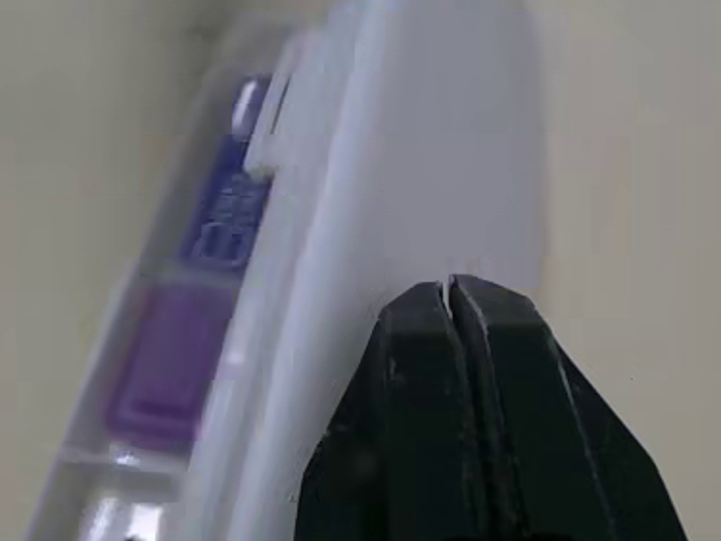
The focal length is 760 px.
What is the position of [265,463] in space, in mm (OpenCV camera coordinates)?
(-10, 20, 78)

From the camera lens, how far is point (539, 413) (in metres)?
0.07

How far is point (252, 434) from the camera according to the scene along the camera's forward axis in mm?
81

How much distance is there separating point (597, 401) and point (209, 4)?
0.730 feet

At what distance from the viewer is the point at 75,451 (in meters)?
0.17

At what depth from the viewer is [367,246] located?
95 mm

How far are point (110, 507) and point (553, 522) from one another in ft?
0.44

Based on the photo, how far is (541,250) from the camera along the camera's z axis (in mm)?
206

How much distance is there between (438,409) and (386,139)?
4.9cm

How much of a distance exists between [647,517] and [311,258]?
0.05m

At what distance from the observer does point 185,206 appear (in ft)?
0.66

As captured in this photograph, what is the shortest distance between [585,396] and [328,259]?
0.113ft

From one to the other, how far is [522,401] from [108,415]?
12.1 cm

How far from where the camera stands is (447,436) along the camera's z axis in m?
0.07

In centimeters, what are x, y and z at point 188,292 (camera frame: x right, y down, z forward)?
(-3.9, 0.5, 17.2)

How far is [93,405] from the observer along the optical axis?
17.7 centimetres

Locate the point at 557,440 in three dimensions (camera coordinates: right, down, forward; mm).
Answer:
(17, 14, 64)

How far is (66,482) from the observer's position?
172 mm
